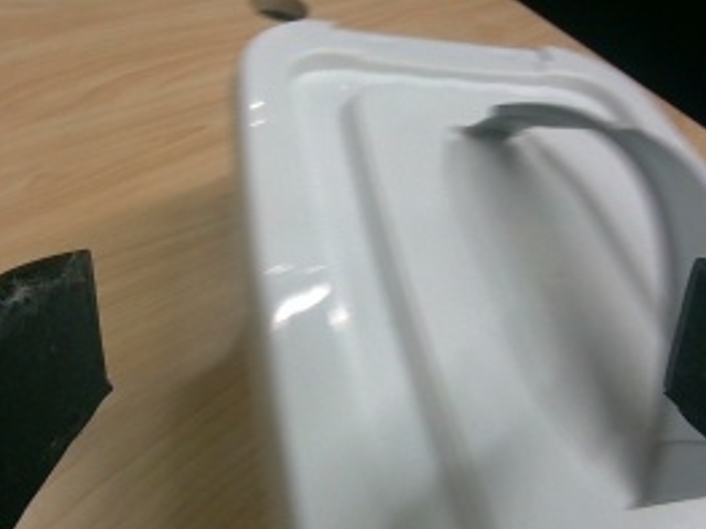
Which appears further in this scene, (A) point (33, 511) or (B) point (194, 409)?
(B) point (194, 409)

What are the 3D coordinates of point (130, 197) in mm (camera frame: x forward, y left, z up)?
(318, 124, 37)

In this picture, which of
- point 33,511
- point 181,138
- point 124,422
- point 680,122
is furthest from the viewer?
point 680,122

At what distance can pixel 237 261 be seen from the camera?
308mm

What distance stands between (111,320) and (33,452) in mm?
212

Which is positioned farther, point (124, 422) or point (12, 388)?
point (124, 422)

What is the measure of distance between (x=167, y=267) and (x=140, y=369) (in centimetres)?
5.9

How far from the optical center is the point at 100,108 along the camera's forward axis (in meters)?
0.357

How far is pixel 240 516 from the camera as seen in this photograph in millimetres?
230

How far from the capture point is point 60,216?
29.9cm

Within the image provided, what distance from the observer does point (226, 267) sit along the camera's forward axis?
0.304 m

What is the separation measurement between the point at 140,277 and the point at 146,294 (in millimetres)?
10

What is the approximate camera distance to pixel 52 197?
0.305 metres

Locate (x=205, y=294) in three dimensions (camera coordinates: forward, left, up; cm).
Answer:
(29.1, 7.4, -1.5)

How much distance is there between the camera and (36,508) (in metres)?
0.214

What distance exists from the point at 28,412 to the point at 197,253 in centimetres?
24.0

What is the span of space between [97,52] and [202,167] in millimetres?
131

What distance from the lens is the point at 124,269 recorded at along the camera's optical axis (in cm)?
28.9

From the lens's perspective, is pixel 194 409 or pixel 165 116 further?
pixel 165 116

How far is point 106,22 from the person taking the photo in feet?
1.355

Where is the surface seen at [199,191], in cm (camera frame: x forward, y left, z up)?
(33.3, 8.9, 4.2)

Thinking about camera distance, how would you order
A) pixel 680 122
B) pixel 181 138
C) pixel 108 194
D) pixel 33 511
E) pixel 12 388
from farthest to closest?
pixel 680 122, pixel 181 138, pixel 108 194, pixel 33 511, pixel 12 388
